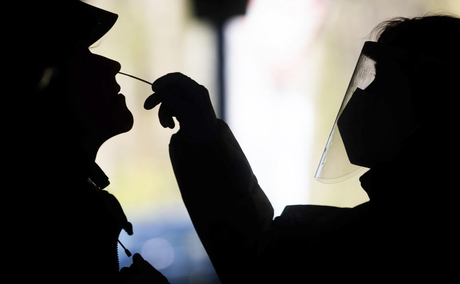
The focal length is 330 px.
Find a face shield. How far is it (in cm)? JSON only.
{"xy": [373, 111], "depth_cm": 48.5}
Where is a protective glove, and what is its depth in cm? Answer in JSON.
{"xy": [184, 107], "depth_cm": 50.0}
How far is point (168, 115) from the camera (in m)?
0.516
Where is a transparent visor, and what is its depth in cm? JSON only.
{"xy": [335, 143], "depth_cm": 56.3}
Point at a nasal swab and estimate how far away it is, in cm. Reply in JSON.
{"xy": [135, 77], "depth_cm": 50.0}
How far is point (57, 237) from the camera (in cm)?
38.9
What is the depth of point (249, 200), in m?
0.497
